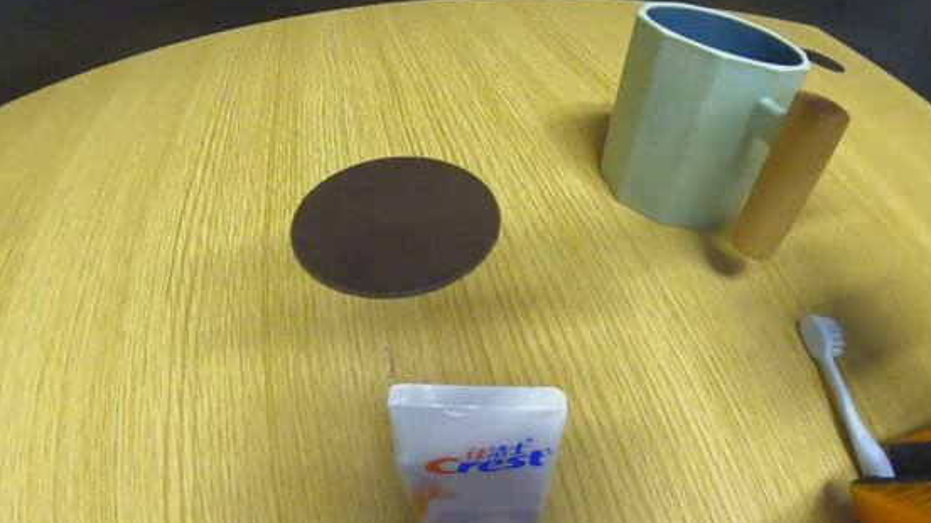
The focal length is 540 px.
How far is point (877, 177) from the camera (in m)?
0.32
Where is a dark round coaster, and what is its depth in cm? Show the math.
Pixel: (395, 223)
Edge pixels: (292, 226), (498, 226)
Span in pixels = 498 - 292 = 206 px
Physical span: about 10.0 cm
Depth = focal length * physical span / span in pixels = 540 * 10.0 / 206 = 26.2 cm
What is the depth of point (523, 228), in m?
0.25
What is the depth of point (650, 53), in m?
0.19
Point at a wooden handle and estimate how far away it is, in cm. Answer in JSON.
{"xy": [815, 122], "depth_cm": 15.2}
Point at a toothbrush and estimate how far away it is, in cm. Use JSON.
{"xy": [815, 328], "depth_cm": 21.7}
